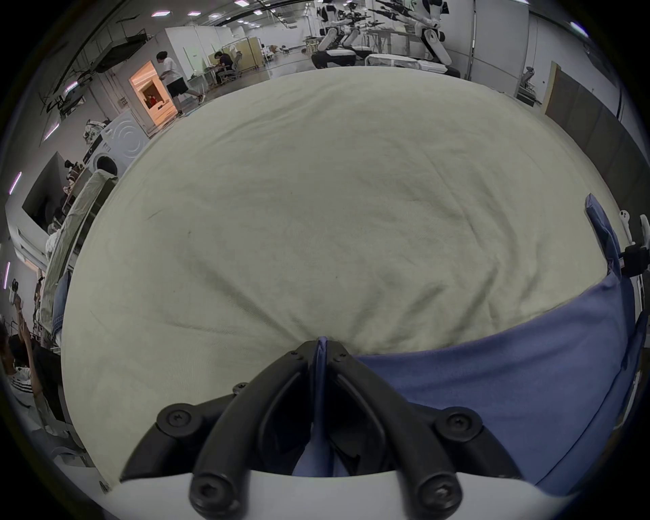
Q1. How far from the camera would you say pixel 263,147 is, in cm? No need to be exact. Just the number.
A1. 18

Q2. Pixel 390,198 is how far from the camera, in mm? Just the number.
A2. 125

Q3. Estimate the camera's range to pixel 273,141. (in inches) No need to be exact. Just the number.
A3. 7

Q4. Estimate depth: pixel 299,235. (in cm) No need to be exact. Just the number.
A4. 12

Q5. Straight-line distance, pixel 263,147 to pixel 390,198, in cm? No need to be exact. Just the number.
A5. 15

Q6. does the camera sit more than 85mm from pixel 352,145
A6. yes

